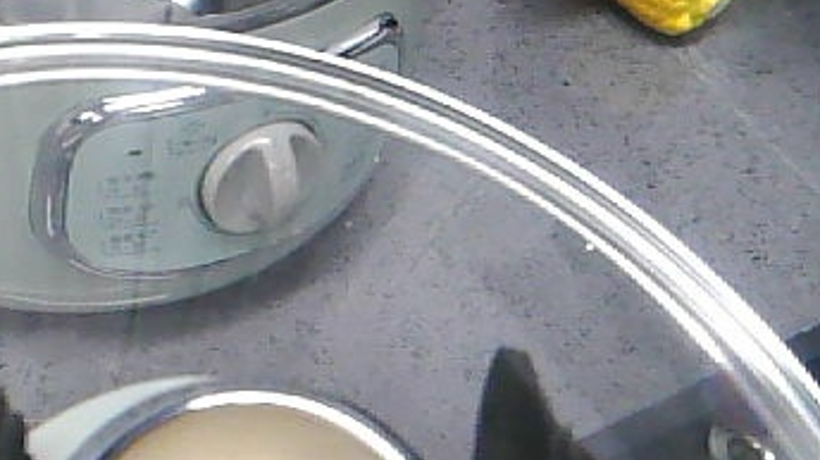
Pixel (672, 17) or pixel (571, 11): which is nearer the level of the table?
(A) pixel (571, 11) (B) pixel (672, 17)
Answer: A
